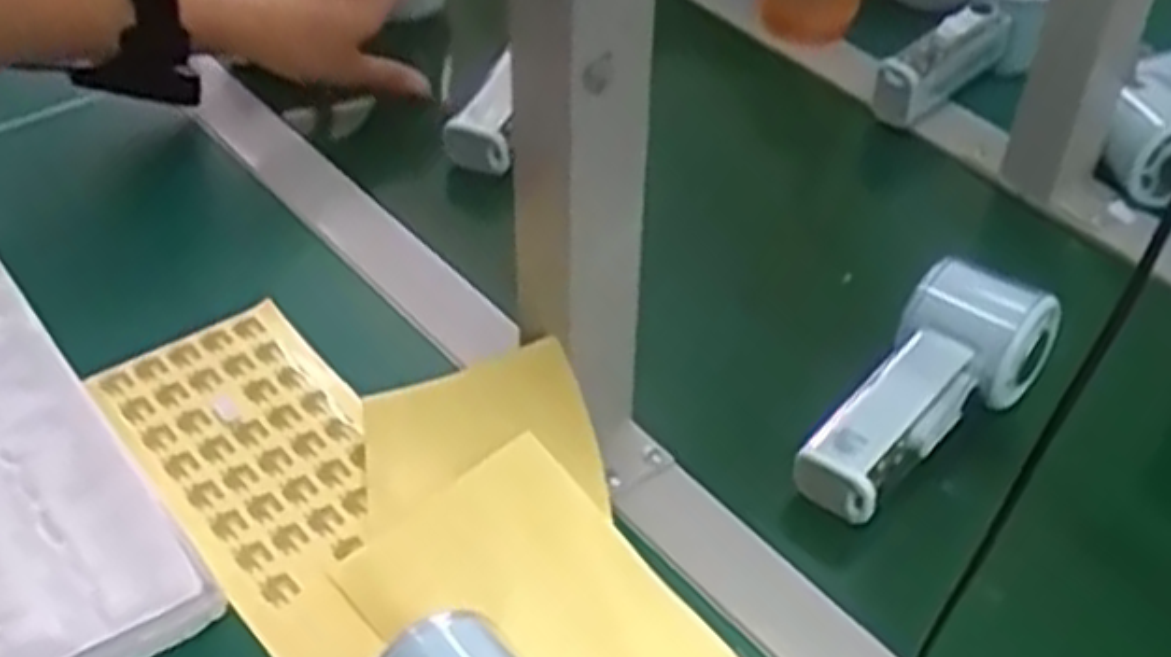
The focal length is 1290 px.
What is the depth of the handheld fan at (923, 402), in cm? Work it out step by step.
Opposite edges: (1014, 280), (842, 521)
Actual size ≈ 13.4 cm
Apparent size = √((1014 − 842)² + (521 − 280)²) = 296 px
Distance = focal length × actual size / apparent size = 1290 × 13.4 / 296 = 58.4 cm
